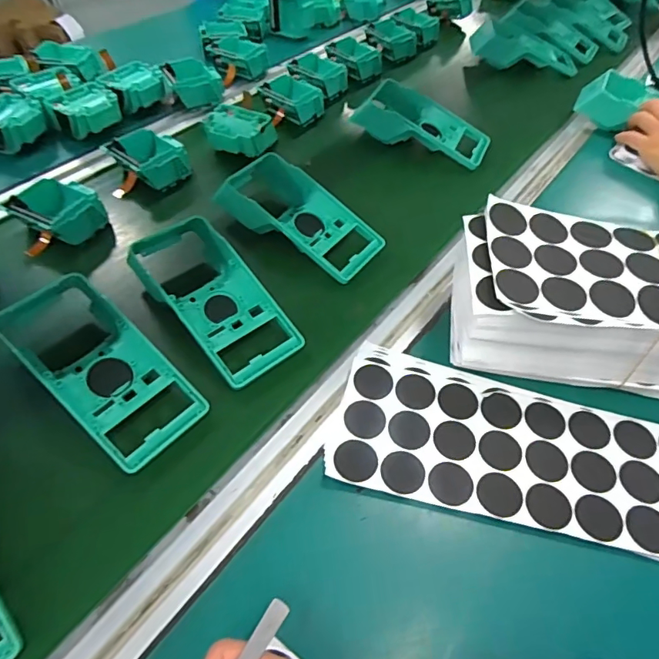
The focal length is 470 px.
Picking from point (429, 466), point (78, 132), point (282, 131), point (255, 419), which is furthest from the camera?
point (282, 131)

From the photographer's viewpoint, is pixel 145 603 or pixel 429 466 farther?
pixel 429 466

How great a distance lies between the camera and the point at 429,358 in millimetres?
443

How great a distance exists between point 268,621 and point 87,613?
0.145 m

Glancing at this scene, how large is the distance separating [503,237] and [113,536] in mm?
378

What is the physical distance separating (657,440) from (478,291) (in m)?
0.202

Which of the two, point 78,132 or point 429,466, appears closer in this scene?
point 429,466

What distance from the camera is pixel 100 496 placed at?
13.99 inches

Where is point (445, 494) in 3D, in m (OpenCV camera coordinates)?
(0.088, 0.126, 0.351)

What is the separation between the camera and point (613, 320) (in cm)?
35.0

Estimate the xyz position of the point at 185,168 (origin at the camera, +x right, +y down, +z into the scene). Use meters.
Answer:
(-0.175, -0.195, 0.596)

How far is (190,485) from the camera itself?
1.204 feet

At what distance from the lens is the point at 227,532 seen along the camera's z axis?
1.099 ft

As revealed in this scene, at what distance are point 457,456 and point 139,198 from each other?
0.483 meters

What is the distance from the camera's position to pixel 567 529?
0.337 meters

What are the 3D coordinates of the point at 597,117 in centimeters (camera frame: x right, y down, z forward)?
(40.2, -31.6, 71.2)

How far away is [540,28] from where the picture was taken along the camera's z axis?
2.964 feet

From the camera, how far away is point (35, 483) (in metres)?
0.355

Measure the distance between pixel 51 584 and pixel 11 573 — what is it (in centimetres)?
2.5

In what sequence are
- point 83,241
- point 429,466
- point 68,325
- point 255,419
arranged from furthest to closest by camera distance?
point 83,241 > point 68,325 > point 255,419 > point 429,466

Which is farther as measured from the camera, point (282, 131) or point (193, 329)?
point (282, 131)

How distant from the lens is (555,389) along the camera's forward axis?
1.365 ft

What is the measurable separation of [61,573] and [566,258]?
443mm
